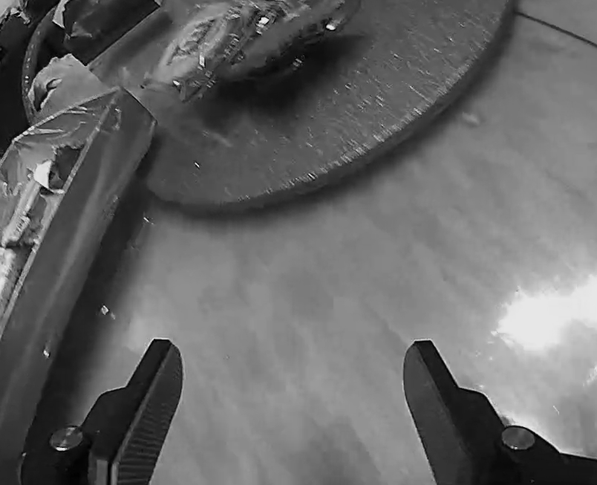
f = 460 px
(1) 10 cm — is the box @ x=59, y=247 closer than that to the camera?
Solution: No
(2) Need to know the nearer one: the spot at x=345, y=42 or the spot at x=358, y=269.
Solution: The spot at x=358, y=269
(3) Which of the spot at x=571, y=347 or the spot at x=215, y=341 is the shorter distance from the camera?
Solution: The spot at x=571, y=347
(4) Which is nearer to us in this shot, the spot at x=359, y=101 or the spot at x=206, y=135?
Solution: The spot at x=359, y=101
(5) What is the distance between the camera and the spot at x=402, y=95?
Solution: 22.0 cm
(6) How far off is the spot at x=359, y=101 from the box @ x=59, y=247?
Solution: 19.3 cm
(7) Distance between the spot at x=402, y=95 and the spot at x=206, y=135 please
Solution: 13.8 cm
